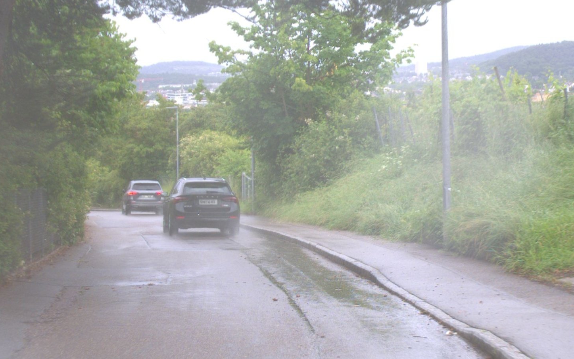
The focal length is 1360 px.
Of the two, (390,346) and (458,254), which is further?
(458,254)

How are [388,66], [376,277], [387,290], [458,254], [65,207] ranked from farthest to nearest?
[388,66], [65,207], [458,254], [376,277], [387,290]

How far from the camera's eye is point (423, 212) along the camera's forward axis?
27.0 m

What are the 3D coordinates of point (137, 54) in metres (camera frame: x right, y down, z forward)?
(-3.06, -2.54, 27.78)

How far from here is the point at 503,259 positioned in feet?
61.6

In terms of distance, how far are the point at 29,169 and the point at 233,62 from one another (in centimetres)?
2360

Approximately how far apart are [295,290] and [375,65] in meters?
27.5

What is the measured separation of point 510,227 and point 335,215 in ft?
52.3

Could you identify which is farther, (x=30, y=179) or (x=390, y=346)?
(x=30, y=179)

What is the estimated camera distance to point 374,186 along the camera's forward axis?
3643 cm

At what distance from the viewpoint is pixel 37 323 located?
13614 mm

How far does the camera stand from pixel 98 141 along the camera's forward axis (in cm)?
2604

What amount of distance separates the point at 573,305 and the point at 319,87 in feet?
96.5

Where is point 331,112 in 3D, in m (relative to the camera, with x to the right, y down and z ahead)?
(1.43, -2.14, 43.94)

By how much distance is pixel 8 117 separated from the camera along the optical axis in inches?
669

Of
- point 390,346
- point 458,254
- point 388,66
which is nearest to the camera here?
point 390,346

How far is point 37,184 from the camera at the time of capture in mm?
19461

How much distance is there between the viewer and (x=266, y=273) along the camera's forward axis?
21.0 metres

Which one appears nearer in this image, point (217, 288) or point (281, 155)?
point (217, 288)

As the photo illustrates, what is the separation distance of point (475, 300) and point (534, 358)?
5.32 m

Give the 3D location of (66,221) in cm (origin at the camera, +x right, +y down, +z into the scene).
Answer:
(-387, 73, 2389)

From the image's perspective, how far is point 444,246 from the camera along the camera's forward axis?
23472mm

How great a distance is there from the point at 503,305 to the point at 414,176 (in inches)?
845
